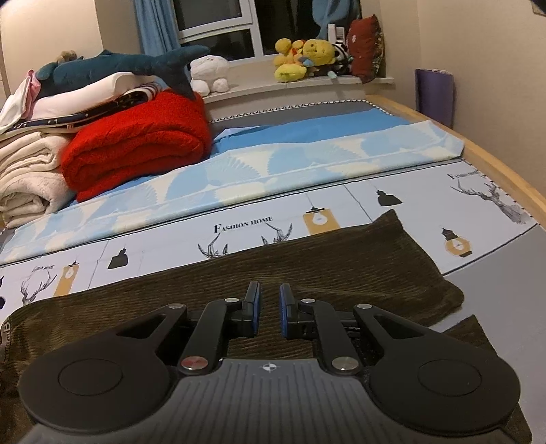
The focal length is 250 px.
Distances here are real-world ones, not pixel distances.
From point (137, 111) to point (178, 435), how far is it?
2.956 ft

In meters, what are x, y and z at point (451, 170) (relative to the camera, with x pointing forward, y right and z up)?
(0.563, 0.498, 0.162)

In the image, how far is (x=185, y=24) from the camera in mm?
1451

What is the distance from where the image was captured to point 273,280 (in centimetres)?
39.2

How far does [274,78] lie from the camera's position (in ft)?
4.014

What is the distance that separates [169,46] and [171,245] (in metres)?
1.634

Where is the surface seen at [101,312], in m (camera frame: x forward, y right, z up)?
(0.378, -0.311, -0.152)

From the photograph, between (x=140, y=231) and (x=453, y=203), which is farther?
(x=140, y=231)

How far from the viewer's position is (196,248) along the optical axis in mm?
494

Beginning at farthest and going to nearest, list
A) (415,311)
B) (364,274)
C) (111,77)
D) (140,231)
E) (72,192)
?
1. (72,192)
2. (111,77)
3. (140,231)
4. (364,274)
5. (415,311)

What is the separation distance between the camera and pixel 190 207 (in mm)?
601

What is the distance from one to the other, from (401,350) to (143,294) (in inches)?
17.42

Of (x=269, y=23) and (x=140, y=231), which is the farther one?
(x=269, y=23)

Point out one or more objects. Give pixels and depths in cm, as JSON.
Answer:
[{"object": "folded red blanket", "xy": [137, 143], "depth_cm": 69.9}, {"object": "patterned sheet", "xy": [239, 225], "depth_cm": 52.6}]

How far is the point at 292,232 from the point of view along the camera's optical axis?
19.14 inches

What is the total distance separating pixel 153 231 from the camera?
564 millimetres

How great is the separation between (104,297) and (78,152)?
0.570m

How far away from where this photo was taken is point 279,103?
3.857 ft
